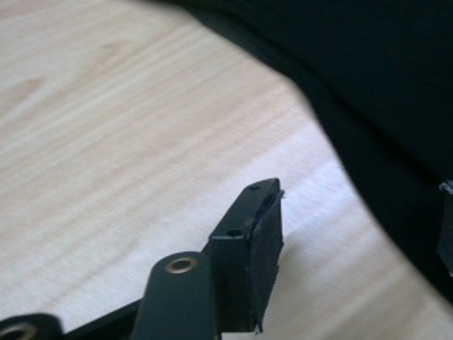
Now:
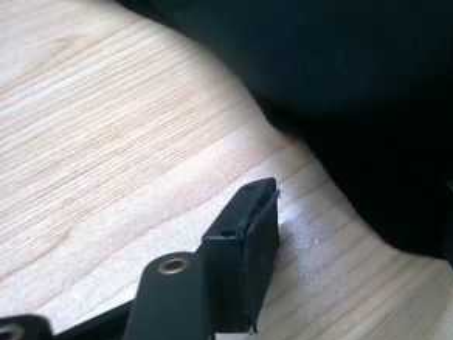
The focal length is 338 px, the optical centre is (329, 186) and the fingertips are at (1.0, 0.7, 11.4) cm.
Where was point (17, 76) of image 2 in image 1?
[69, 84]
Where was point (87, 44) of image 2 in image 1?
[133, 50]
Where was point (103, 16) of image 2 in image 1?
[146, 21]
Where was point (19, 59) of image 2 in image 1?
[69, 66]
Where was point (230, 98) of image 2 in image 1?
[277, 107]
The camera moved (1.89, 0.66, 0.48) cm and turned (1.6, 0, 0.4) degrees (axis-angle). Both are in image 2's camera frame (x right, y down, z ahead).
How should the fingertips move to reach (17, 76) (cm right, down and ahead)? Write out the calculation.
In image 1: (69, 84)
Lens distortion: small
Without the rotation = (69, 84) rotated by (-1.6, 0, -0.4) degrees = (70, 96)
Disparity in x = 70 - 17 = 53 px
Pixels from centre = 70 - 329 = -259 px
Depth = (focal length * move right - pixels from centre * move ahead) / disparity = (338 * 1.89 - (-259) * 0.48) / 53 = (638.82 - (-124.32)) / 53 = 763.14 / 53 = 14.4 cm
Right of the camera = (x - centre x) * depth / focal length = (17 - 329) * 14.4 / 338 = -13.3 cm
Down from the camera = (y - centre y) * depth / focal length = (76 - 186) * 14.4 / 338 = -4.7 cm
From the fingertips = (right, down, depth) - fingertips = (-13.3, -4.7, 14.4) - (1.0, 0.7, 11.4) = (-14.3, -5.4, 3.0) cm
Between the fingers? no
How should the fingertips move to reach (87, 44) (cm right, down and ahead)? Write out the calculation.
In image 1: (133, 50)
Lens distortion: small
Without the rotation = (133, 50) rotated by (-1.6, 0, -0.4) degrees = (134, 62)
Disparity in x = 134 - 87 = 47 px
Pixels from centre = 134 - 329 = -195 px
Depth = (focal length * move right - pixels from centre * move ahead) / disparity = (338 * 1.89 - (-195) * 0.48) / 47 = (638.82 - (-93.6)) / 47 = 732.42 / 47 = 15.6 cm
Right of the camera ~ -11.3 cm
Down from the camera ~ -6.7 cm
From the fingertips = (right, down, depth) - fingertips = (-11.3, -6.7, 15.6) - (1.0, 0.7, 11.4) = (-12.3, -7.4, 4.2) cm
Between the fingers? no
